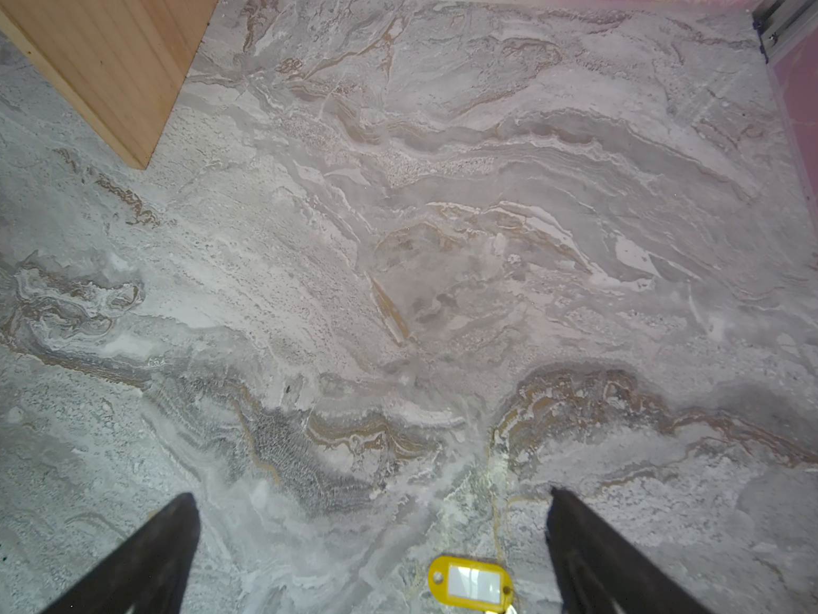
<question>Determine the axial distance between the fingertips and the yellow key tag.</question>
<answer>about 0.055 m</answer>
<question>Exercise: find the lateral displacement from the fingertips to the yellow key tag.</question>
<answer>0.058 m right</answer>
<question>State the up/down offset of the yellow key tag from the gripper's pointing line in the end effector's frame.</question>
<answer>0.139 m down</answer>
